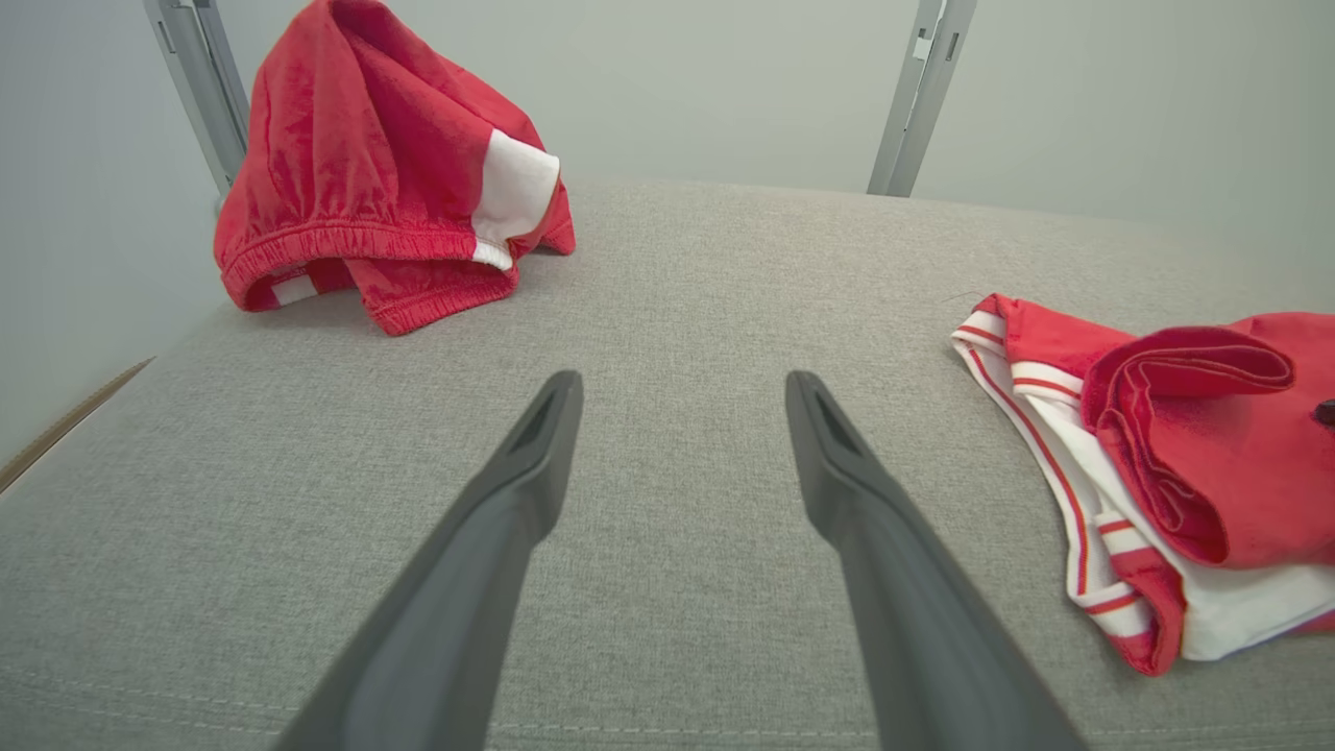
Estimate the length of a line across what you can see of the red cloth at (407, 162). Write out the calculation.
Real span ≈ 14.1 cm
Edge pixels: (380, 325), (427, 46)
Span in the image = √((427 − 380)² + (325 − 46)²) = 283 px
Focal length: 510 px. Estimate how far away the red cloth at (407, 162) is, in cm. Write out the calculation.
Depth = focal length × real span / span in the image = 510 × 14.1 / 283 = 25.4 cm
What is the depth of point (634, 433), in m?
0.234
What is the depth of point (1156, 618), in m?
0.180
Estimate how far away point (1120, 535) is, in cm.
19.3
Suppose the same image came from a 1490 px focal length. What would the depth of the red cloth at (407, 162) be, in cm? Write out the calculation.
Depth = focal length × real span / span in the image = 1490 × 14.1 / 283 = 74.2 cm
